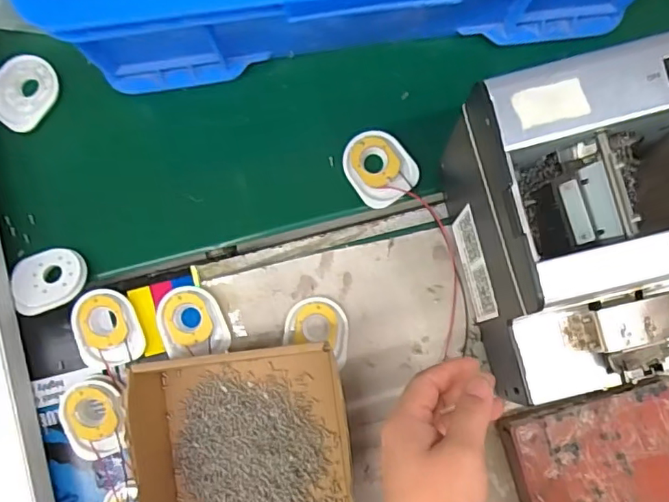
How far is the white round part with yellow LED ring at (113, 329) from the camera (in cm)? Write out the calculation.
Edges: (108, 289), (108, 369)
Real size ≈ 6.0 cm
Apparent size = 369 - 289 = 80 px
Focal length ≈ 540 px
Depth = focal length × real size / apparent size = 540 × 6.0 / 80 = 40.5 cm
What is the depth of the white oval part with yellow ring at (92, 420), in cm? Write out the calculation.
Edges: (92, 378), (92, 461)
Real size ≈ 6.1 cm
Apparent size = 461 - 378 = 83 px
Depth = focal length × real size / apparent size = 540 × 6.1 / 83 = 39.7 cm
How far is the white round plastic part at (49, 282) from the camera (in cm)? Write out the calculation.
Edges: (10, 281), (86, 281)
Real size ≈ 5.8 cm
Apparent size = 86 - 10 = 76 px
Depth = focal length × real size / apparent size = 540 × 5.8 / 76 = 41.2 cm
